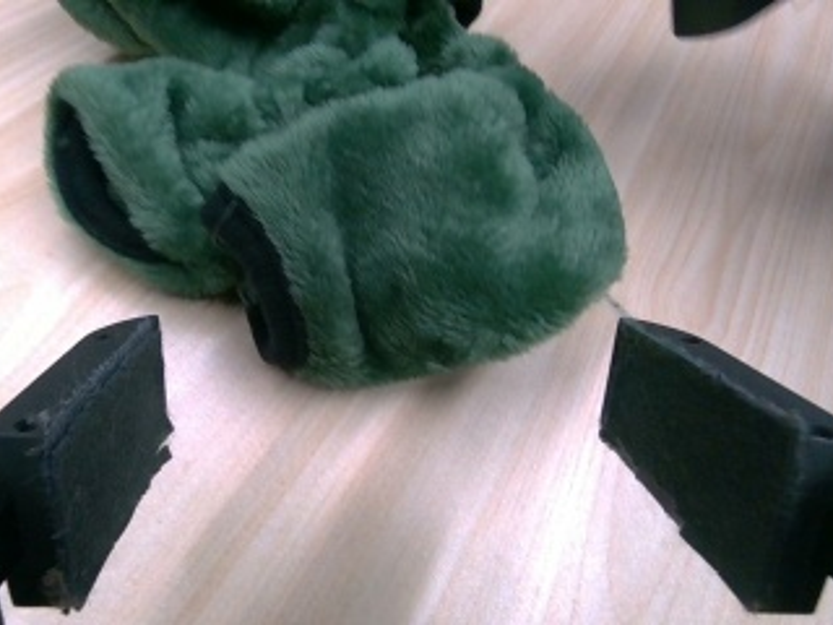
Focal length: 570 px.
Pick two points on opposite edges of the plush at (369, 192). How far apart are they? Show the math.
Actual span: about 13.7 cm
Edges: (55, 192), (615, 192)
Span in the image = 615 - 55 = 560 px
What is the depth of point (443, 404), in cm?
15.1
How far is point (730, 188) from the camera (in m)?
0.215
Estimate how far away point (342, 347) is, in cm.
13.0
